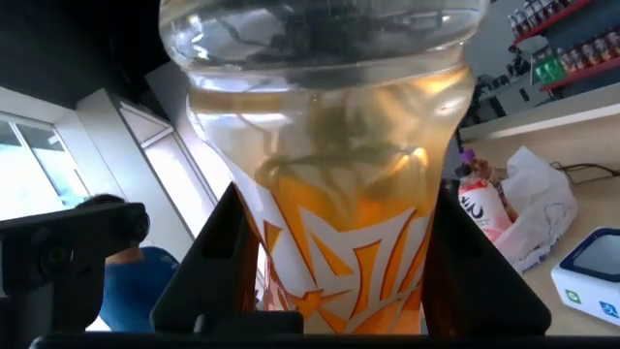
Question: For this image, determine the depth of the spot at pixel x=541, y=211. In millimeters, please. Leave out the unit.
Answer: 595

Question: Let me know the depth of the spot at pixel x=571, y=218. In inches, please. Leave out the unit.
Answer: 24.0

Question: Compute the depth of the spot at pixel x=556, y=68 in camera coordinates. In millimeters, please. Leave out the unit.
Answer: 1918

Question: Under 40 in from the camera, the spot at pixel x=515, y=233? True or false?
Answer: true

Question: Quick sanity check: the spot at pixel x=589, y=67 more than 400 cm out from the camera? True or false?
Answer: false

